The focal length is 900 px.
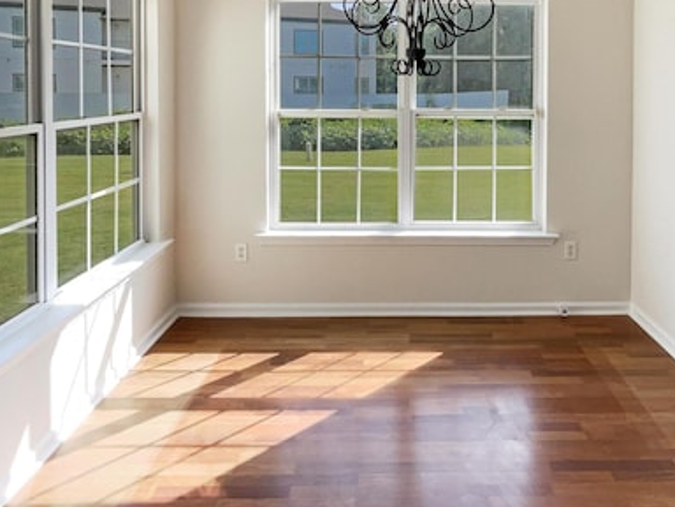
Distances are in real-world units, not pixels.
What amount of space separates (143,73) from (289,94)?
96cm

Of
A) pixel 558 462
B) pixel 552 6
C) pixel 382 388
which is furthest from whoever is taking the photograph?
pixel 552 6

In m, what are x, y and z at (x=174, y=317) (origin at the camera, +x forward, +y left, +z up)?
(5.74, 1.01, -0.40)

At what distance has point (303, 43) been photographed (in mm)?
5707

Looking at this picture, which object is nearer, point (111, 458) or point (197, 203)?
point (111, 458)

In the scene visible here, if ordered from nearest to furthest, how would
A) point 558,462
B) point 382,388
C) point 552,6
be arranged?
1. point 558,462
2. point 382,388
3. point 552,6

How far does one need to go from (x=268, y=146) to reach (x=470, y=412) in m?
2.42

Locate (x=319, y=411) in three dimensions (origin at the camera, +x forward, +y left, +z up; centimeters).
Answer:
(407, 8, -70)

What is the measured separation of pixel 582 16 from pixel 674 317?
1.96 m

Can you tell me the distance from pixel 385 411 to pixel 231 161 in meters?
2.27

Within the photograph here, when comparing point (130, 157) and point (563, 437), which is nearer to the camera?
point (563, 437)

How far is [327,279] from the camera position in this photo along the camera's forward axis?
5765 mm

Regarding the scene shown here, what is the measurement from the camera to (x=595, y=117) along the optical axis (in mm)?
5521

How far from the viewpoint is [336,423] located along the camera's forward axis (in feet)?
12.8

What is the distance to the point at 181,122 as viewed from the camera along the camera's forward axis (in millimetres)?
5680

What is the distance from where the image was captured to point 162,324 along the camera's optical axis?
5.46m

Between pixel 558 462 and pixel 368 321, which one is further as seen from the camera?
pixel 368 321

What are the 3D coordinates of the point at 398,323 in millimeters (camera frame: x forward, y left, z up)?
(5578, -379, -429)

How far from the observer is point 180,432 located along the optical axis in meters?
3.86

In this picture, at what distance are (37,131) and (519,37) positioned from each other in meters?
3.18

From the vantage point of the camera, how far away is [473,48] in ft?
18.5

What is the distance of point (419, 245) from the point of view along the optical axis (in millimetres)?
5706

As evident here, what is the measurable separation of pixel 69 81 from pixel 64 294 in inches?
37.0
